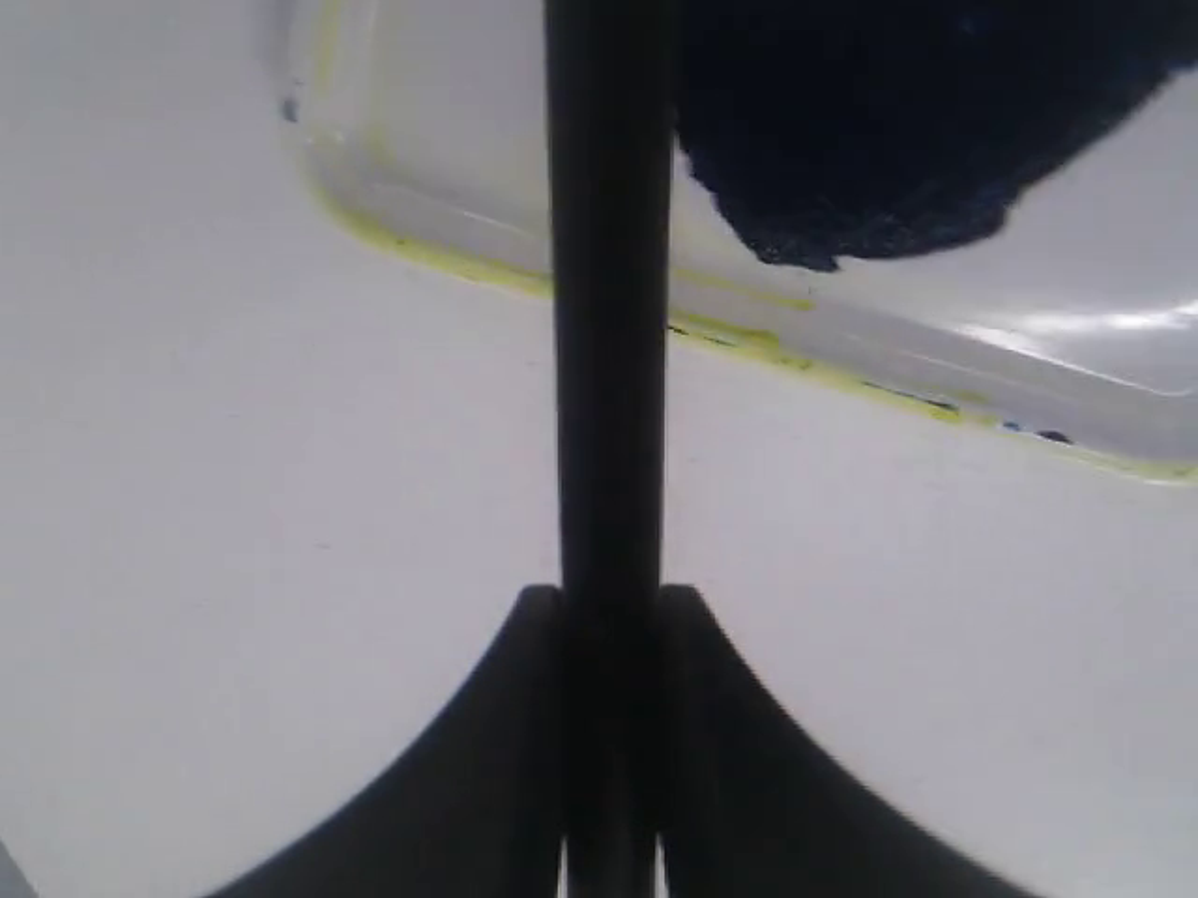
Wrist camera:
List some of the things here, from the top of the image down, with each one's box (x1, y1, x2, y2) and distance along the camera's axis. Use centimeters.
clear plastic tray: [283, 0, 1198, 481]; 23.7 cm
dark blue cloth: [678, 0, 1198, 271]; 21.9 cm

